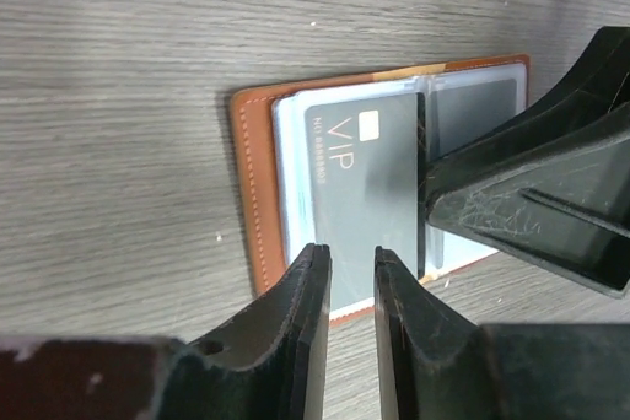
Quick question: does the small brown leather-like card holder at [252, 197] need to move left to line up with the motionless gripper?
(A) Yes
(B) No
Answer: (B) No
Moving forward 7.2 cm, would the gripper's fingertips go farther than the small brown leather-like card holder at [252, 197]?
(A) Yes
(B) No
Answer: (A) Yes
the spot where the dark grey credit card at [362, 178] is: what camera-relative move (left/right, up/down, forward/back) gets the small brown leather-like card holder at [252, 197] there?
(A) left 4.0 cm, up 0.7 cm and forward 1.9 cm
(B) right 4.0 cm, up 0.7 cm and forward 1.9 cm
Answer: (B) right 4.0 cm, up 0.7 cm and forward 1.9 cm
